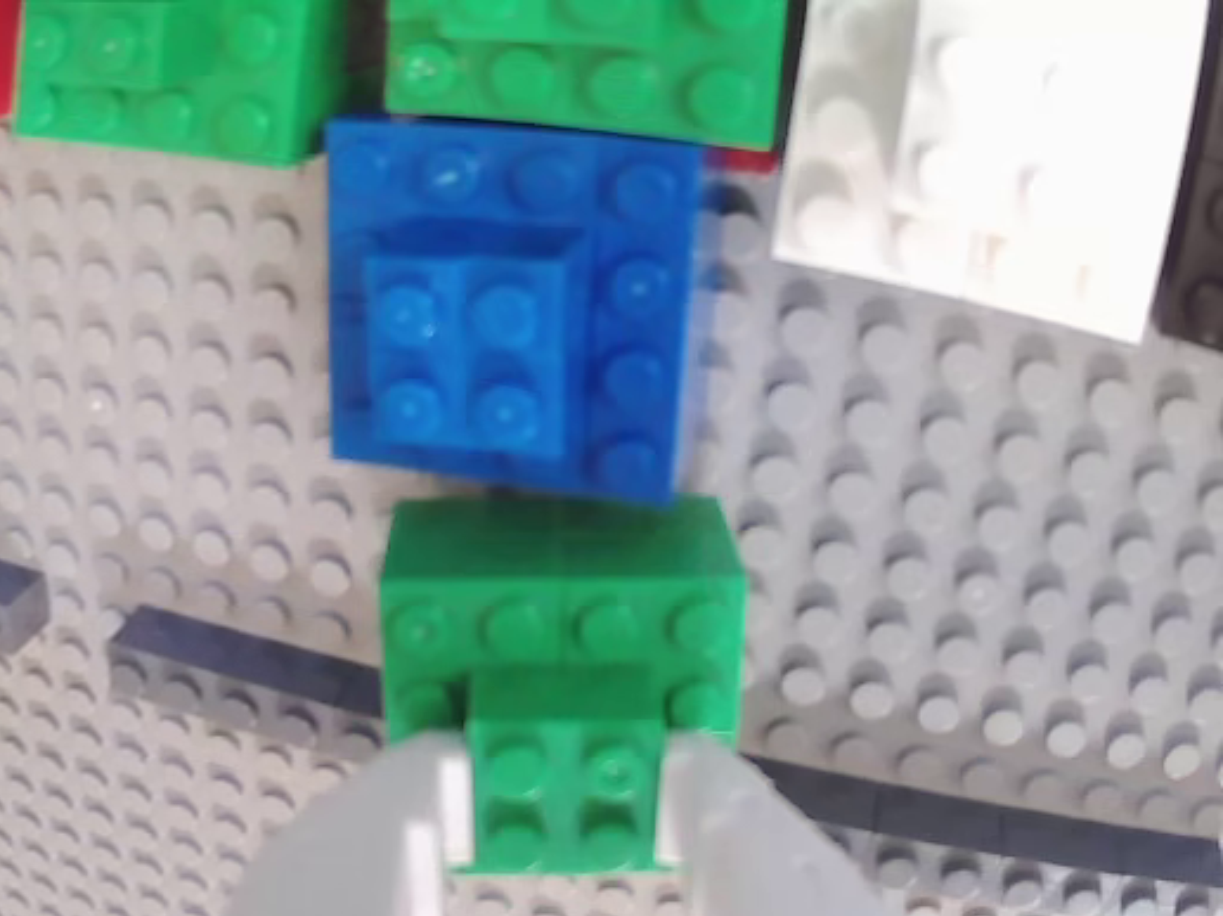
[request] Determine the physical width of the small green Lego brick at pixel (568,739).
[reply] 1.6 cm
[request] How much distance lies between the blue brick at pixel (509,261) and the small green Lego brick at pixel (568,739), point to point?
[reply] 4.2 cm
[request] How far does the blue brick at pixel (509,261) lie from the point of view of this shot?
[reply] 9.6 cm
